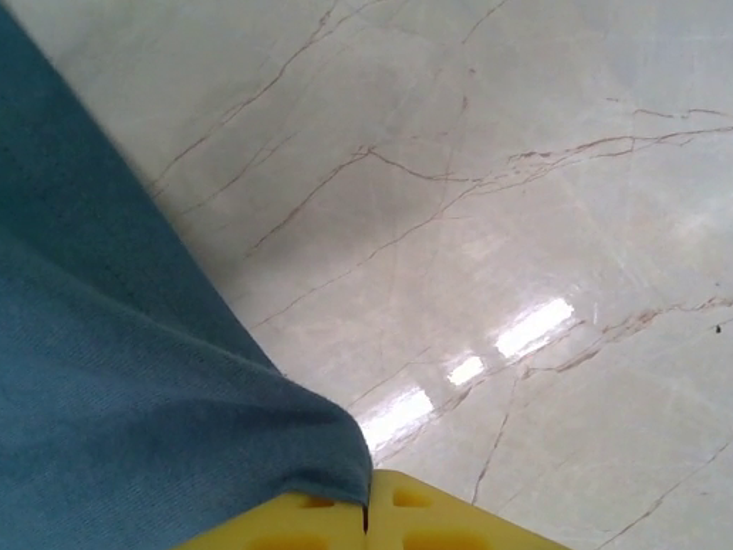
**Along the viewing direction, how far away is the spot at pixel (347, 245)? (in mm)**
135mm

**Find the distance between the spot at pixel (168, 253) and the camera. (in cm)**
13.1cm

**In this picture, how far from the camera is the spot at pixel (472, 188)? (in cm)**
13.3cm

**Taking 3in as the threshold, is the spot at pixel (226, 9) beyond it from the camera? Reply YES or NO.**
YES

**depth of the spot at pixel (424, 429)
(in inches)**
5.9in

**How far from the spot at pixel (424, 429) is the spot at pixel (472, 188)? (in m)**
0.065m

